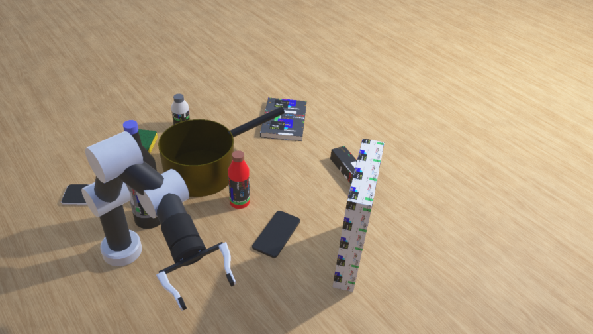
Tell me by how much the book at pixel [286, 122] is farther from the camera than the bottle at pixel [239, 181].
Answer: Roughly 1 foot farther from the camera.
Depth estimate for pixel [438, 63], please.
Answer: 6 feet or so.
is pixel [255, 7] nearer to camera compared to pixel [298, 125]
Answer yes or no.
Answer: No
